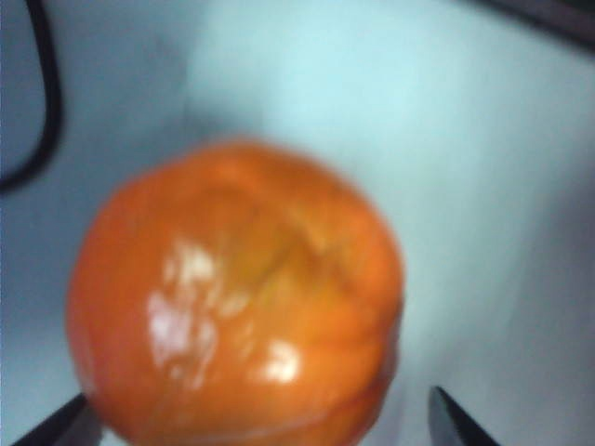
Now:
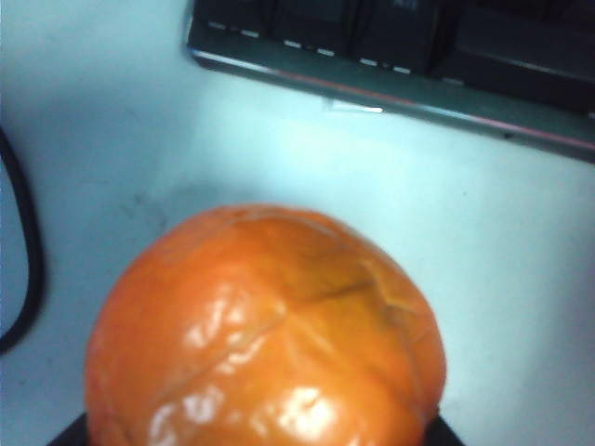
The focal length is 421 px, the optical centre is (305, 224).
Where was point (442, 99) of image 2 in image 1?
out of view
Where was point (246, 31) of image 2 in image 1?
out of view
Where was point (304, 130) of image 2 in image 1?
[327, 14]
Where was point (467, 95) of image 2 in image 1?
out of view
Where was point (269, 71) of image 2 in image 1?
out of view
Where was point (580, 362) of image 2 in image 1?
[553, 264]
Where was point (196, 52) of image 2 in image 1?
out of view
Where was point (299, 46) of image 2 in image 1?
out of view
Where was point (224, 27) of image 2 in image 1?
out of view
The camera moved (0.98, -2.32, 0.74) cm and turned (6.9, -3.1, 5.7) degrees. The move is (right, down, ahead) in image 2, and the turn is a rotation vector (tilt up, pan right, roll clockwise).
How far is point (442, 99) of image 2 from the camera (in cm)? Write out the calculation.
Match in image 1: out of view, so can't triangulate
Depth ~ 13.2 cm
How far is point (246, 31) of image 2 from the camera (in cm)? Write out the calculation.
Match in image 1: out of view, so can't triangulate
Depth ~ 12.7 cm
